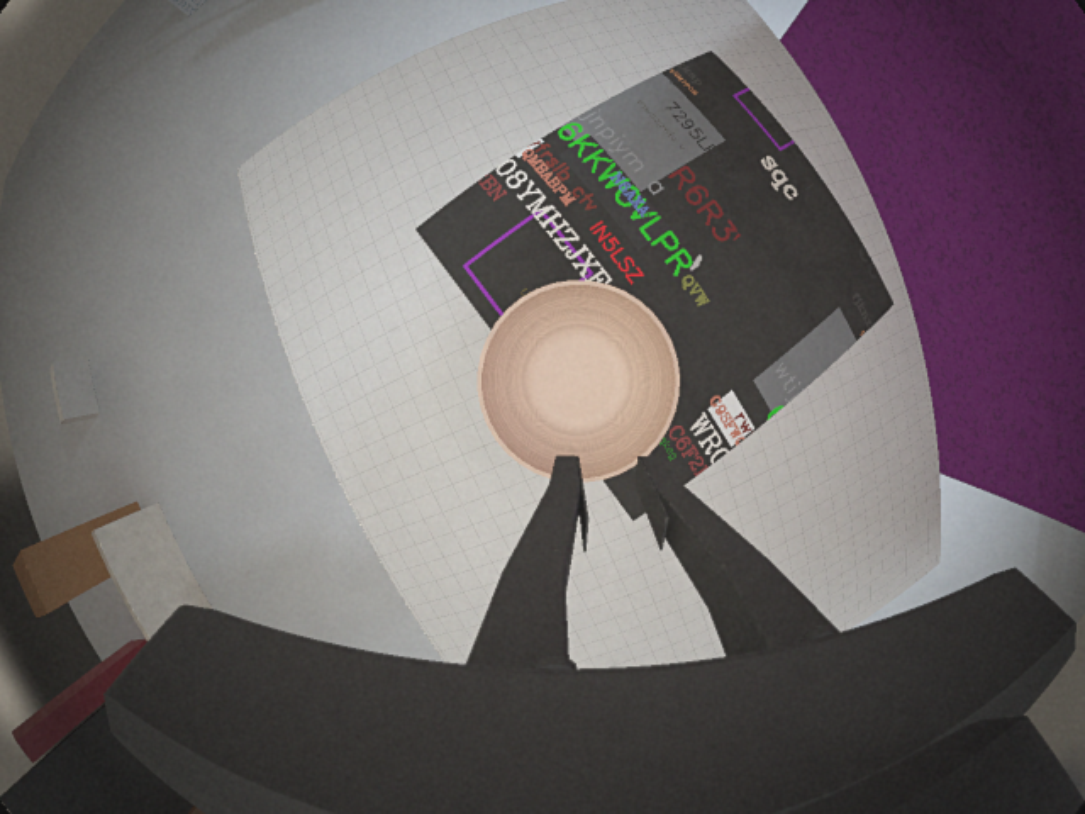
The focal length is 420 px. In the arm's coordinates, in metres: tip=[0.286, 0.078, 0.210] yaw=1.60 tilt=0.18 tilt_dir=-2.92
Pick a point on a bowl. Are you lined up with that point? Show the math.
Bowl: pixel (578, 379)
Where the gripper would land: (580, 400)
Gap right in the image: about -0.003 m
Gap up in the image: about 0.016 m
Image right, in the arm's axes = (cos(yaw), sin(yaw)) = (cos(1.60), sin(1.60)) = (-0.029, 1.000)
Image up, in the arm's axes = (-sin(yaw), cos(yaw)) = (-1.000, -0.029)
Move = gap right * image right + gap up * image up = -0.003 * (-0.029, 1.000) + 0.016 * (-1.000, -0.029) = (-0.016, -0.003) m
Goal = tip + move = (0.286, 0.078) + (-0.016, -0.003) = (0.270, 0.075) m
Length of the move = sqrt((-0.016)^2 + (-0.003)^2) = 0.016 m
Lined up (within 0.02 m)? 0.016 < 0.02, so yes
